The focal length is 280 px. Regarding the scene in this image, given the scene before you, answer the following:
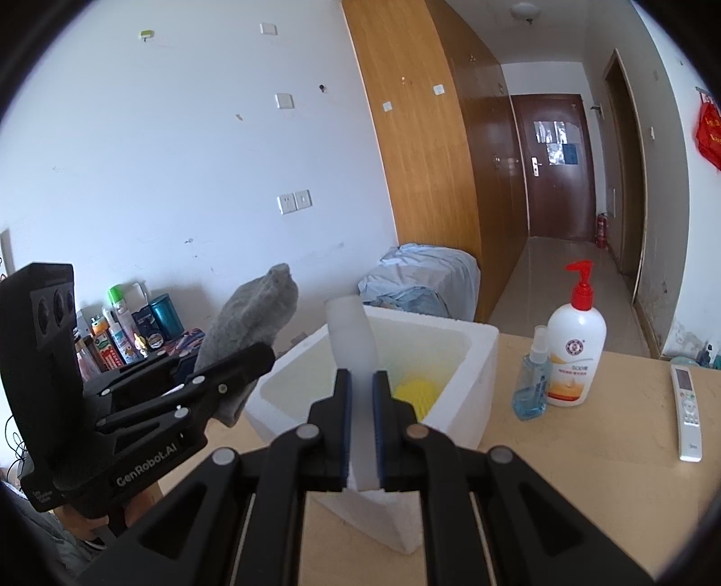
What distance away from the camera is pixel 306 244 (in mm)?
1286

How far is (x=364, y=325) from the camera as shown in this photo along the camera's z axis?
147 mm

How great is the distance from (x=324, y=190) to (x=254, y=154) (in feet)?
1.39

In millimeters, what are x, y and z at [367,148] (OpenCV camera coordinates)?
(36, -966, 1495)

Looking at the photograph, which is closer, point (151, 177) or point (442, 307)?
point (151, 177)

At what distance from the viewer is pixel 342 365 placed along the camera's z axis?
0.428 feet

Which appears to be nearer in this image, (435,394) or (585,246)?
(435,394)

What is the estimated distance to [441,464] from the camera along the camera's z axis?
0.209ft

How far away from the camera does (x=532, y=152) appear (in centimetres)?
269.8

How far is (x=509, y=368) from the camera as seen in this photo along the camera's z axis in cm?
38.7

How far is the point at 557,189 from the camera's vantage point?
273.1 cm

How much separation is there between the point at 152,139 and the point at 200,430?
3.628 feet

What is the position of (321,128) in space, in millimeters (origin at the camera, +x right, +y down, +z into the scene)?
(-208, -935, 1222)

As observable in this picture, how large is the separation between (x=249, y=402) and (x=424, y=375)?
178 mm

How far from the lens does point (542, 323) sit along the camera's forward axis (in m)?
1.60

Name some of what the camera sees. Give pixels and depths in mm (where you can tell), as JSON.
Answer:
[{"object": "wooden table", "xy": [563, 473], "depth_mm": 204}, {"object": "box", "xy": [451, 406], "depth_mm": 163}, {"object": "translucent white soft strip", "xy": [352, 343], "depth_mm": 137}, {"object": "small blue spray bottle", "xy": [531, 388], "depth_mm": 276}, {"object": "white remote", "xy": [687, 415]}, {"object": "white pump bottle", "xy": [577, 361], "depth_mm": 249}]

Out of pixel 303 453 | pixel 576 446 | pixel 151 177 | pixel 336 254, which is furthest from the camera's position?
pixel 336 254

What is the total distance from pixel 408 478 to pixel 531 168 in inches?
158.81
